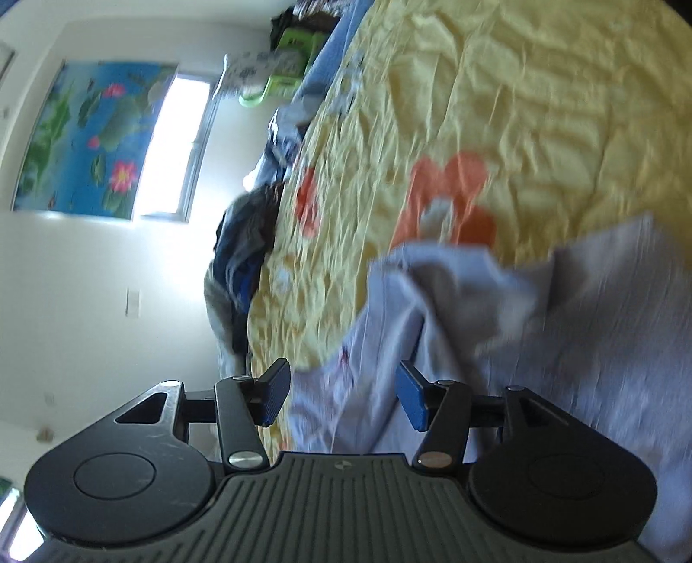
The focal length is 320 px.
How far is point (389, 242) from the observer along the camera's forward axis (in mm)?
236

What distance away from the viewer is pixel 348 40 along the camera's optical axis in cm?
38.8

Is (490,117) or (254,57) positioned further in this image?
(254,57)

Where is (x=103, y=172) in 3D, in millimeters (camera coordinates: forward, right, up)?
(1636, -1625, 801)

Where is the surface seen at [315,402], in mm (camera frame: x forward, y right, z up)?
(319, -28, -116)

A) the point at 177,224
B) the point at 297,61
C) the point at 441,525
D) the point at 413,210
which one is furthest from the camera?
the point at 177,224

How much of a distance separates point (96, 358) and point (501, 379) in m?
2.440

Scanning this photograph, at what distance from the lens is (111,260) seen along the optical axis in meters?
1.744

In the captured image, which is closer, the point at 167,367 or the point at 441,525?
the point at 441,525

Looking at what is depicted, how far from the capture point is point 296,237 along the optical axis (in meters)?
0.511

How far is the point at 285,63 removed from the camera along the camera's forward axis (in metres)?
1.587

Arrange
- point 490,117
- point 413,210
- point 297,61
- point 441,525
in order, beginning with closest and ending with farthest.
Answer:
point 441,525 → point 490,117 → point 413,210 → point 297,61

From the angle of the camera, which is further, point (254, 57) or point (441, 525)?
point (254, 57)

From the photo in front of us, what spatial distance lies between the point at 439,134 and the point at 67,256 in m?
2.405

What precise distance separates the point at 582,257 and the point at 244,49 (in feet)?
8.900

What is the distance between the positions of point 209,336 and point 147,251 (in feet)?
2.343

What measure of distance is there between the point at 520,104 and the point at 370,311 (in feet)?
0.559

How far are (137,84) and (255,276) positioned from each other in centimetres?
215.0

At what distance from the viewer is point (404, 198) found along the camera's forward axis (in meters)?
0.222

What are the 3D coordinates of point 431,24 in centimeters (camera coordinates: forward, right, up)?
(19.6, 7.5, 22.4)

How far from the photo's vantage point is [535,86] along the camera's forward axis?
115mm

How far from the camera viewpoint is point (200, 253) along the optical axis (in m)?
1.986

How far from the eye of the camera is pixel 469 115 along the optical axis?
6.32 inches
